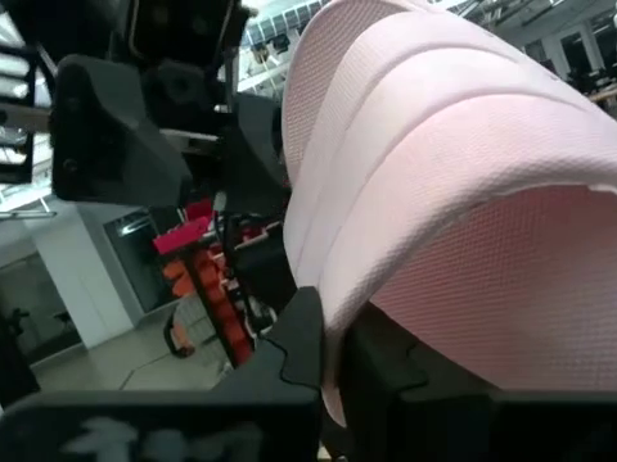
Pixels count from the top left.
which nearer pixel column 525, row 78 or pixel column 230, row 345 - Pixel column 525, row 78
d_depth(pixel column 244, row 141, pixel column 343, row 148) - 7.6 cm
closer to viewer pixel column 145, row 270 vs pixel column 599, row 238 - Pixel column 599, row 238
